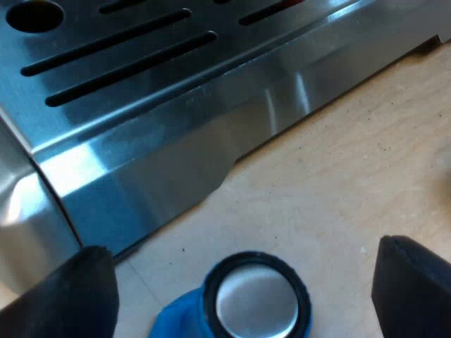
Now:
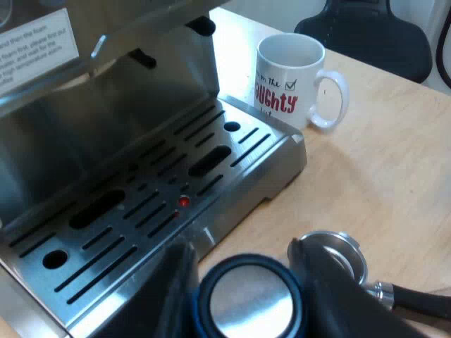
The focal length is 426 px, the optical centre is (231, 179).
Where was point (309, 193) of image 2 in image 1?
out of view
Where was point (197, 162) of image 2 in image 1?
out of view
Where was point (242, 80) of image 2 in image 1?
out of view
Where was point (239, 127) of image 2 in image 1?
out of view
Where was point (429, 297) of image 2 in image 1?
out of view
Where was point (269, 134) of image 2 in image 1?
out of view
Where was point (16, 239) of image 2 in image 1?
out of view
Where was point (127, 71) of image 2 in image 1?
out of view
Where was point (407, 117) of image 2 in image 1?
out of view
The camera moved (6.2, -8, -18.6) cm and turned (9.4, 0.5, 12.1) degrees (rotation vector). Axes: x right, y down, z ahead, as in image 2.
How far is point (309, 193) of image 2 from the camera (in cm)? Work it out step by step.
In image 1: out of view, so can't triangulate
Depth ~ 47.7 cm
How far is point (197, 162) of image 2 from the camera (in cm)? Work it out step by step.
In image 1: out of view, so can't triangulate
Depth ~ 42.6 cm
